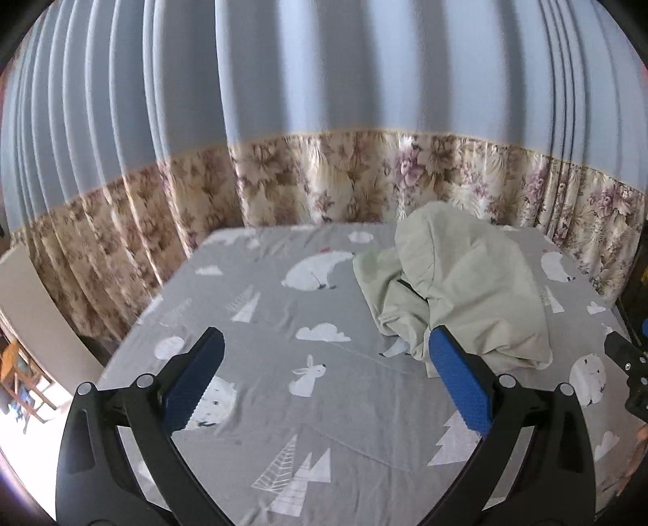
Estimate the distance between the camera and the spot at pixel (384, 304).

~361 millimetres

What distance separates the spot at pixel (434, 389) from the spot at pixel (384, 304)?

~146 millimetres

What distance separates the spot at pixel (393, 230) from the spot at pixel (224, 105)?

~541 millimetres

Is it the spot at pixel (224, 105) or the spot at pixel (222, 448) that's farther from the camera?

the spot at pixel (224, 105)

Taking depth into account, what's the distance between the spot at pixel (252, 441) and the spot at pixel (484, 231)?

~433 millimetres

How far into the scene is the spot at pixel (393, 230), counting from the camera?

~615 millimetres

